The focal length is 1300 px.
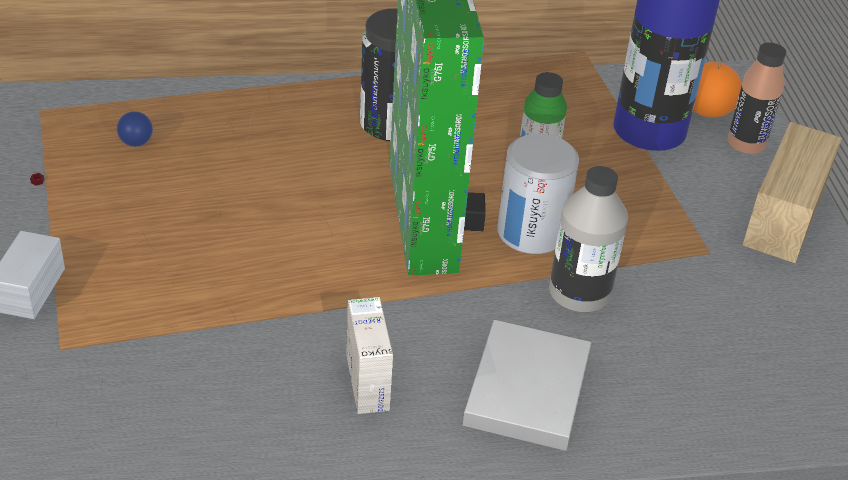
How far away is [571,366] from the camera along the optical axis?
1.228 metres

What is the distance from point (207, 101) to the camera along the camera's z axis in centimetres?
153.6

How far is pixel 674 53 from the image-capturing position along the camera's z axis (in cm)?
142.4

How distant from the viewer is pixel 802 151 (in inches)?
55.46

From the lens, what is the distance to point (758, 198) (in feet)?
4.451

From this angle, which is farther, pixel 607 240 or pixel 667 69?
pixel 667 69

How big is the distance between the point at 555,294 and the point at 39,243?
516 mm

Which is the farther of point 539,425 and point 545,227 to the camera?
point 545,227

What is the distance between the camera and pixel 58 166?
1431 millimetres

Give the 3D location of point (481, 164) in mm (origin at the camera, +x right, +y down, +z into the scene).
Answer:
(66, -86, 1477)

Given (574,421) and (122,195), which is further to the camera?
(122,195)

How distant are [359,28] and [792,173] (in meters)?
0.730

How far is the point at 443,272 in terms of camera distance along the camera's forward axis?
1.336m

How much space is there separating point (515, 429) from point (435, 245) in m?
0.225

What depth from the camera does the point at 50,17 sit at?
1791 mm

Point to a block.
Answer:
(791, 192)

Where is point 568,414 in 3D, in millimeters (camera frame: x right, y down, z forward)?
(132, 159, 1184)

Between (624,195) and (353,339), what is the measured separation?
420 millimetres
